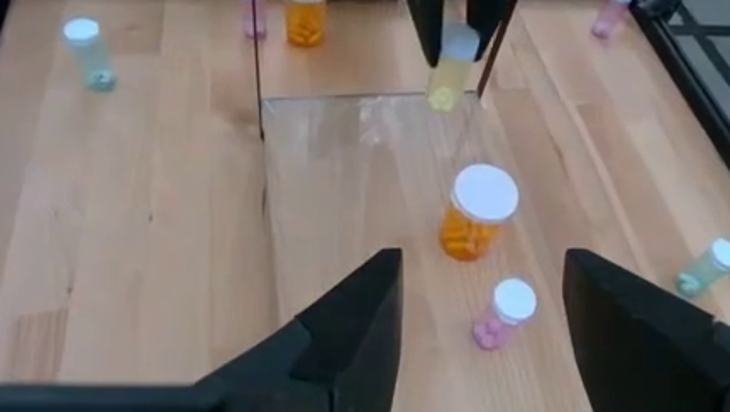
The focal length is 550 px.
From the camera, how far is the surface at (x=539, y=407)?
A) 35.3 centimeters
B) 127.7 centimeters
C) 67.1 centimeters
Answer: A
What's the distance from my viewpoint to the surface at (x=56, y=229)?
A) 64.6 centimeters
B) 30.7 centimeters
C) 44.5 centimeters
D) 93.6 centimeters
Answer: C
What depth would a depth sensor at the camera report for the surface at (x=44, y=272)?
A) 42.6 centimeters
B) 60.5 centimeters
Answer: A
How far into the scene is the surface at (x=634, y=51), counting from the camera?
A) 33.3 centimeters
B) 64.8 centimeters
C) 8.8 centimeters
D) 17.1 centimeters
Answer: B
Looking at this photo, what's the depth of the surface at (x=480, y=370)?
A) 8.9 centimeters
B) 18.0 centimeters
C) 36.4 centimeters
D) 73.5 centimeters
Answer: C
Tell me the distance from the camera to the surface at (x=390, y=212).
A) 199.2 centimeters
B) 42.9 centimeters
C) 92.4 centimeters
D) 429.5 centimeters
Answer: B
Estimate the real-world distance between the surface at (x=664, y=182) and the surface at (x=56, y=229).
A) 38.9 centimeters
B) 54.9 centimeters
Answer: B
